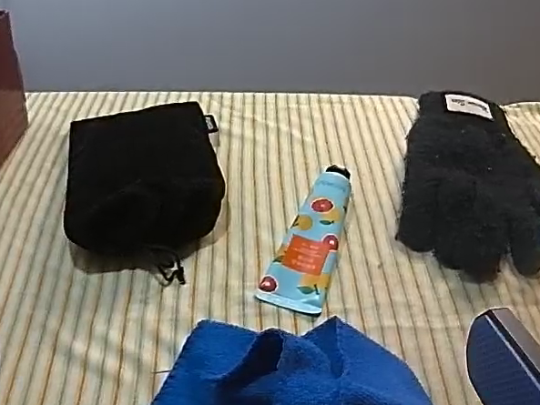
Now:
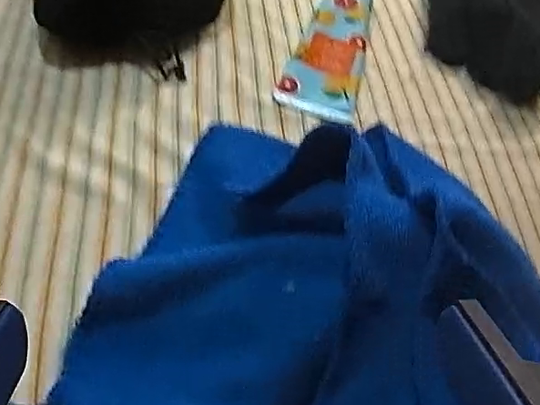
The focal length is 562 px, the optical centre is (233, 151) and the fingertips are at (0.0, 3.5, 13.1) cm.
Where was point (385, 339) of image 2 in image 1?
out of view
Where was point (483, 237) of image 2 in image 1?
out of view
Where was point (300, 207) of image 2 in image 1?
[257, 390]
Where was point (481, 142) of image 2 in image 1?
[437, 320]
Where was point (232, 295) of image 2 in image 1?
out of view
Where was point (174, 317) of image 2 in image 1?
out of view
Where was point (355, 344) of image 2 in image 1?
out of view
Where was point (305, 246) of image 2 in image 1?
out of view
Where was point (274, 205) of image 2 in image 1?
[238, 388]
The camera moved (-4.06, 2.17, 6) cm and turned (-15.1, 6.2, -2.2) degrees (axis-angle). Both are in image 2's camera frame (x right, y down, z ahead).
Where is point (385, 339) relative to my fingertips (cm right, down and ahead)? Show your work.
In image 1: out of view, so can't triangulate
Depth ≈ 15.5 cm
Right of the camera ≈ 4.5 cm
Down from the camera ≈ 5.5 cm
Offset = (right, down, depth) - fingertips = (4.5, 5.5, 15.5) - (0.0, 3.5, 13.1) = (4.5, 2.0, 2.4) cm
If I closed now, would that point be between the fingertips? no
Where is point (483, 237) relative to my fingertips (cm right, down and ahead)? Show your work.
In image 1: out of view, so can't triangulate
Depth ≈ 14.4 cm
Right of the camera ≈ 7.0 cm
Down from the camera ≈ 2.4 cm
Offset = (right, down, depth) - fingertips = (7.0, 2.4, 14.4) - (0.0, 3.5, 13.1) = (7.0, -1.1, 1.3) cm
If I closed now, would that point be between the fingertips? no
